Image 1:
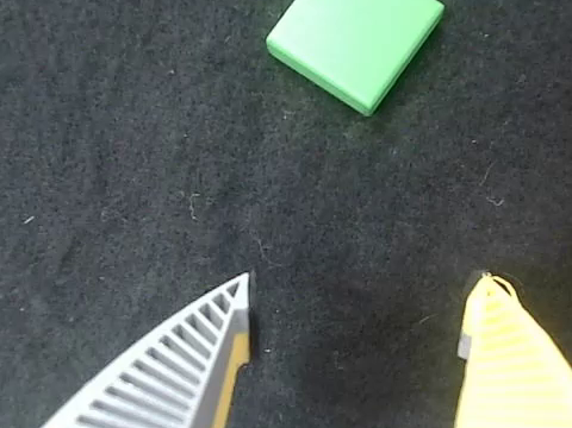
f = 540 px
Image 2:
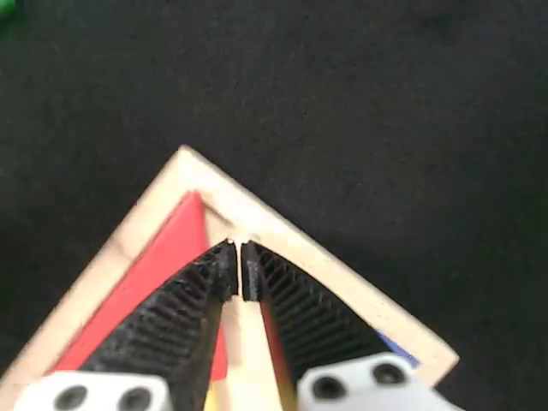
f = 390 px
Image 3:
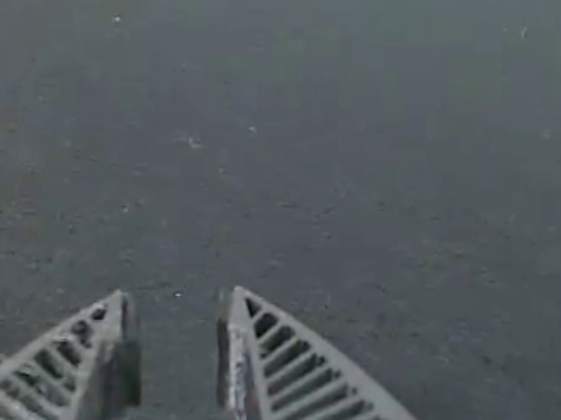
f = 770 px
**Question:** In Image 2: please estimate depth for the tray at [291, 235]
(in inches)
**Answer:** 5.3

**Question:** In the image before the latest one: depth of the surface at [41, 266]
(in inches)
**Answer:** 5.4

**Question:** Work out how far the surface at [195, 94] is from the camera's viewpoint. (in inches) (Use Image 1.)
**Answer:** 6.2

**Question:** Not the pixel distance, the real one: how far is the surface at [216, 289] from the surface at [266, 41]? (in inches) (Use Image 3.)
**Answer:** 5.7

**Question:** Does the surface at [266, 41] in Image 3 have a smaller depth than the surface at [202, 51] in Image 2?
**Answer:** No

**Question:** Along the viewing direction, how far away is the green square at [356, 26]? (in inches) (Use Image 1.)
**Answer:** 5.8

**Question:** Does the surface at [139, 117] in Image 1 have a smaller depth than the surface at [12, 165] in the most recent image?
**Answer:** Yes

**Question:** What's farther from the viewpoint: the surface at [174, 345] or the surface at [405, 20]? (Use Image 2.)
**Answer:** surface at [405, 20]

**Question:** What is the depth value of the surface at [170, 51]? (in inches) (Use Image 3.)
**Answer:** 13.5

